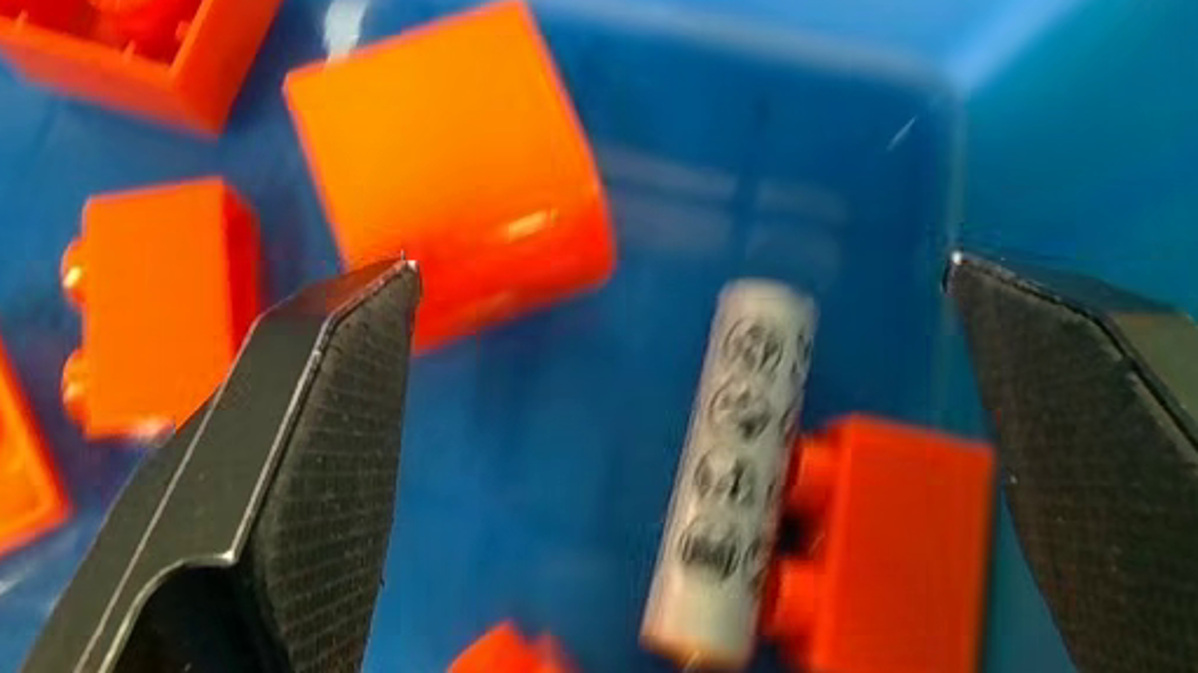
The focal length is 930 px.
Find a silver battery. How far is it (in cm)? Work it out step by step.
Pixel: (730, 474)
Edges: (680, 466), (784, 486)
Size in pixels = √((784 - 680)² + (486 - 466)²) = 106 px
True size ≈ 1.5 cm
Depth = focal length · true size / size in pixels = 930 · 1.5 / 106 = 13.2 cm
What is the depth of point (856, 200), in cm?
16.5
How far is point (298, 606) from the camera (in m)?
0.064
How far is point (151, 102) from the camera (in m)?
0.153
